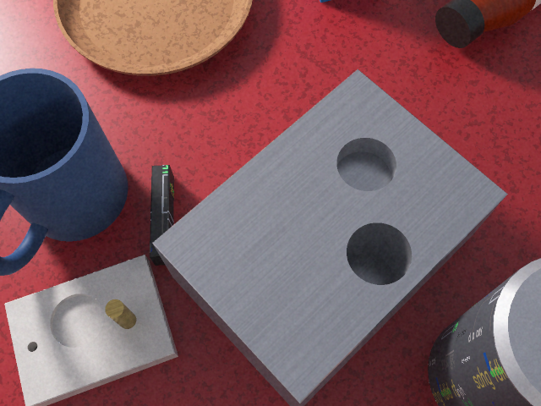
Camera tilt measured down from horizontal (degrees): 68
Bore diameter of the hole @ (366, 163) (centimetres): 3.1
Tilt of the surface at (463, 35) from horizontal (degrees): 90
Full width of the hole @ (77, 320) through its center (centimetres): 3.0
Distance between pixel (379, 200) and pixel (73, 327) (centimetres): 18.3
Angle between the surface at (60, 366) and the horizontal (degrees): 0
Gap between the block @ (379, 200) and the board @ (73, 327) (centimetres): 1.0
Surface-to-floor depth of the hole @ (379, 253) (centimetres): 5.0
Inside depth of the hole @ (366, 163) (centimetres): 1.6
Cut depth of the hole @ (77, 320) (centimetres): 0.4
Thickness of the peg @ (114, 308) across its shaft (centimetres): 1.0
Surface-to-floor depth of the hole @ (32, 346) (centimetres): 1.1
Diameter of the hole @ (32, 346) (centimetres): 0.6
